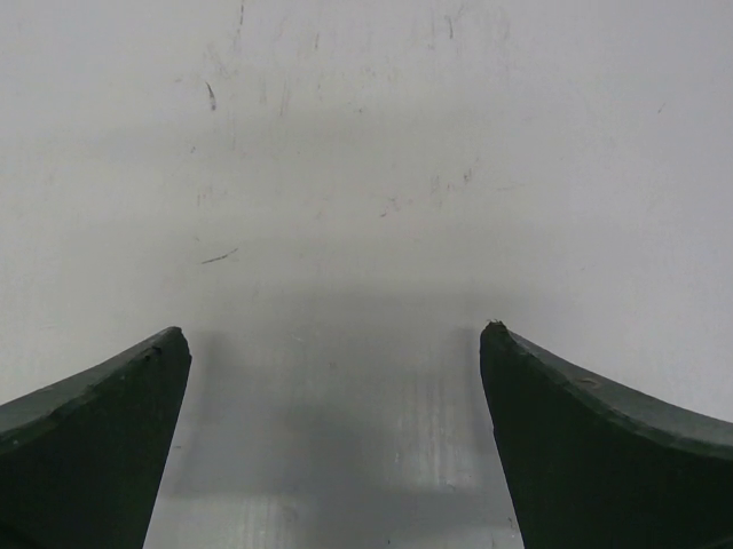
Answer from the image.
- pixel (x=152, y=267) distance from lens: 0.170 meters
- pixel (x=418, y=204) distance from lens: 0.174 meters
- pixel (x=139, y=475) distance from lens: 0.108 meters
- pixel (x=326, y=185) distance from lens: 0.177 meters
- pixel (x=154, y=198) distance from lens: 0.177 meters
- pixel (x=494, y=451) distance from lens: 0.152 meters
